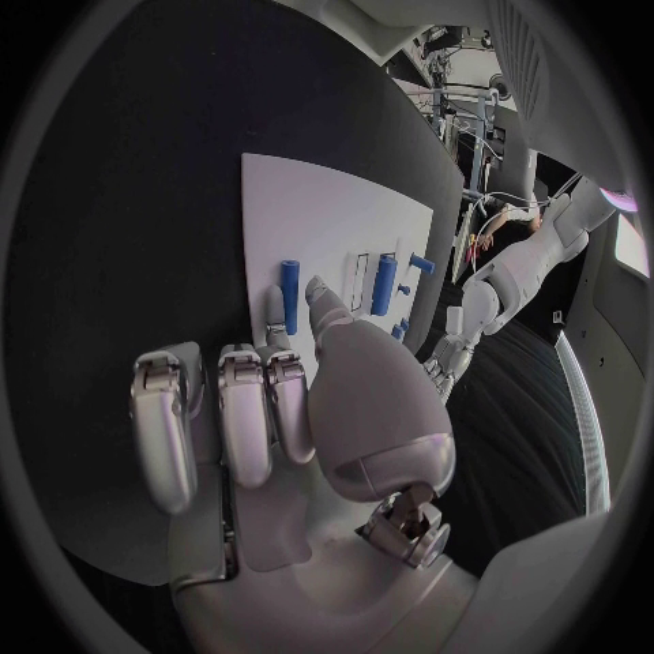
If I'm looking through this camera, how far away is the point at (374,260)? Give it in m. 0.218 metres.
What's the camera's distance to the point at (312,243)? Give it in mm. 151 millimetres.
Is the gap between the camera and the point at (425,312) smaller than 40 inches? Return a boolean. True
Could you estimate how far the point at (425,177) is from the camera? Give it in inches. 10.0 inches.
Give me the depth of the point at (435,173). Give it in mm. 278 millimetres.
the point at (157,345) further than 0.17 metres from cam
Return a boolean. False
